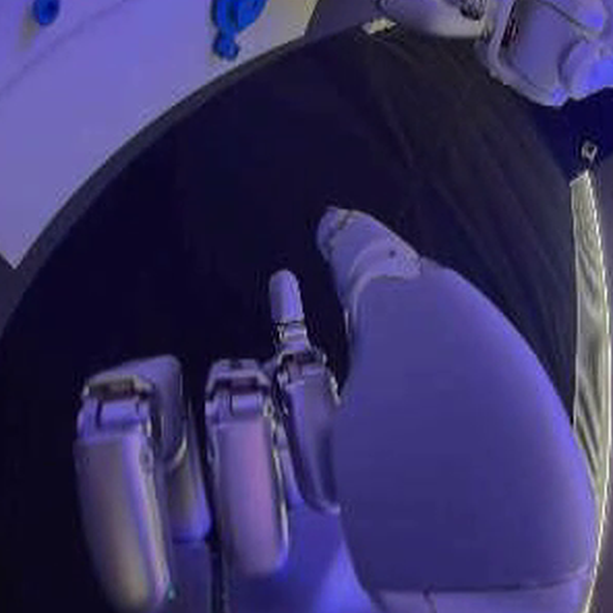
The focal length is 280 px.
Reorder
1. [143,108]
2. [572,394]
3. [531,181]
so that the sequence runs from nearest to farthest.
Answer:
[143,108], [572,394], [531,181]

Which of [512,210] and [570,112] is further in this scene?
[570,112]

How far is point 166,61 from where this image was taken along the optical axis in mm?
189

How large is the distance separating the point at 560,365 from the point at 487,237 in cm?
70.5

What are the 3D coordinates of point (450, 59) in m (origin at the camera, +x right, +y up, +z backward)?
(0.791, 1.224, -1.289)

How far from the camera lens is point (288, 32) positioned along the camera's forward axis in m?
0.295

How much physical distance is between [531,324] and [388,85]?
1011 mm

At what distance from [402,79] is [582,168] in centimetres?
235.7

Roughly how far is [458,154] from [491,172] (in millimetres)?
257

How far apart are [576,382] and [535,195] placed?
94.1 centimetres

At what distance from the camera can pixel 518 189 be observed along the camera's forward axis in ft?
3.896

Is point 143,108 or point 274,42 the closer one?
point 143,108

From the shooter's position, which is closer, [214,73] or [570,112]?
[214,73]

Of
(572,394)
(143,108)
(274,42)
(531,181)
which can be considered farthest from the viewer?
(531,181)

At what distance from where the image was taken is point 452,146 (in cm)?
101.0

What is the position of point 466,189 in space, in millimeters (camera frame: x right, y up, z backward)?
(632, 397, -970)

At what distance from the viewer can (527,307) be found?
0.962 meters

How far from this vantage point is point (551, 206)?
1.371 metres

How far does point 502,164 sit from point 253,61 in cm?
144.7

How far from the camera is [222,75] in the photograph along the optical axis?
0.265 metres

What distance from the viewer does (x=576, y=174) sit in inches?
69.23

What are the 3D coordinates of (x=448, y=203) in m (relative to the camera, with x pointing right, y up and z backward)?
(0.498, 0.307, -0.893)

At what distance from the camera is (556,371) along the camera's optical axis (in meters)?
0.964
